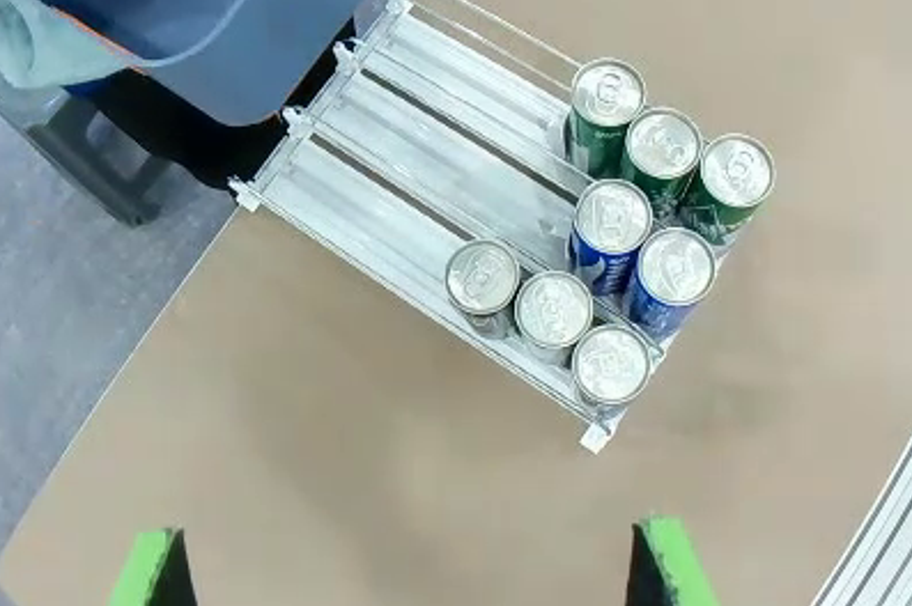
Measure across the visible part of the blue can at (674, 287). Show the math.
Actual span: about 4.8 cm
Opposite edges: (638, 257), (695, 304)
Apparent span = sqrt((695 - 638)^2 + (304 - 257)^2) = 74 px
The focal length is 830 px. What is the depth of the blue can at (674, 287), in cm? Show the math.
Distance = focal length * actual span / apparent span = 830 * 4.8 / 74 = 53.8 cm
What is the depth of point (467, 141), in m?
0.701
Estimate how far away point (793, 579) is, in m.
0.584
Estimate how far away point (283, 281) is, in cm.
70.8
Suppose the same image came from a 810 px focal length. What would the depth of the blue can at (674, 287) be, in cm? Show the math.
Distance = focal length * actual span / apparent span = 810 * 4.8 / 74 = 52.5 cm
